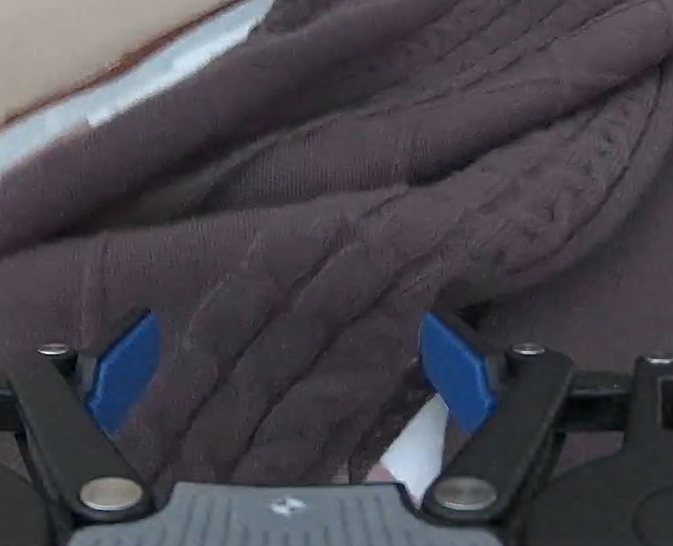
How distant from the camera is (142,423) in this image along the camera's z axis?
21.9 cm

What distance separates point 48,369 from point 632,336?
24.5 cm

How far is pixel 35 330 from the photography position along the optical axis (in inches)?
8.67

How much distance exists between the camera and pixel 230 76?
0.278 m

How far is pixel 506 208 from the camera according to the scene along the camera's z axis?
0.255m

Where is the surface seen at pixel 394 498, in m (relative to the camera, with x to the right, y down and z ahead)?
(0.007, 0.027, 0.067)

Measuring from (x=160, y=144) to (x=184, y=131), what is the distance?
0.013 m

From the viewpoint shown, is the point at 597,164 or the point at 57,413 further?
the point at 597,164

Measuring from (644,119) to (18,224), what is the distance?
317mm

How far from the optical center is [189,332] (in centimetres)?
22.4

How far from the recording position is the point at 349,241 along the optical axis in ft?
0.759

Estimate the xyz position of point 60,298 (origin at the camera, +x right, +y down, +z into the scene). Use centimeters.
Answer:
(-11.0, 1.2, 22.4)

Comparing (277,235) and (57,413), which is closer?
(57,413)

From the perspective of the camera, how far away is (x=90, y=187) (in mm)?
247

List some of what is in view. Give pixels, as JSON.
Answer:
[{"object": "dark brown cable-knit sweater", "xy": [438, 131]}]

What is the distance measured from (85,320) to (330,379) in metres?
0.099

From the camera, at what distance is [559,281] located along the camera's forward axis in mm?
273

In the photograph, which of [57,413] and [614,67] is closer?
[57,413]
